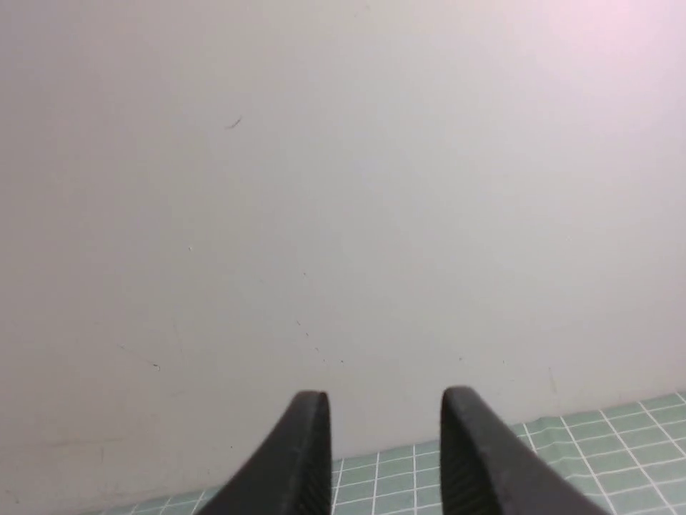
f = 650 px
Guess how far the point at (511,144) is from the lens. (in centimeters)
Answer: roughly 75.5 centimeters
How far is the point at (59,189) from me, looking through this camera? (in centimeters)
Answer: roughly 80.9 centimeters
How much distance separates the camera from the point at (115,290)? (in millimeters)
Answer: roughly 834 millimeters
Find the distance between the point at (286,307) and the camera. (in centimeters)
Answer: roughly 82.6 centimeters
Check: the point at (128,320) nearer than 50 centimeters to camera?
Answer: no
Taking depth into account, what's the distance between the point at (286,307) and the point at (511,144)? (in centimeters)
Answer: roughly 34.0 centimeters
